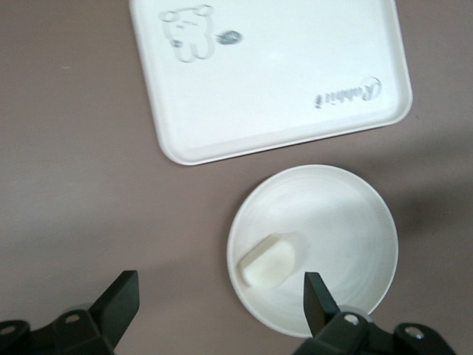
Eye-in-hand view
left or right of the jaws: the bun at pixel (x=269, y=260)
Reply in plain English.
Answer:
To reach the bun at pixel (x=269, y=260), the hand has to go right.
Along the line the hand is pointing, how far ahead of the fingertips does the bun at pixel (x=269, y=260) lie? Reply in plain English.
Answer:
In the gripper's forward direction, the gap from the tips to the bun at pixel (x=269, y=260) measures 14.4 cm.
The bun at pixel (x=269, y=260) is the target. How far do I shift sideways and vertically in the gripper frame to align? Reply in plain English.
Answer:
To line the gripper up with the bun at pixel (x=269, y=260) in its own frame, it should move 4.3 cm right and 3.8 cm down.
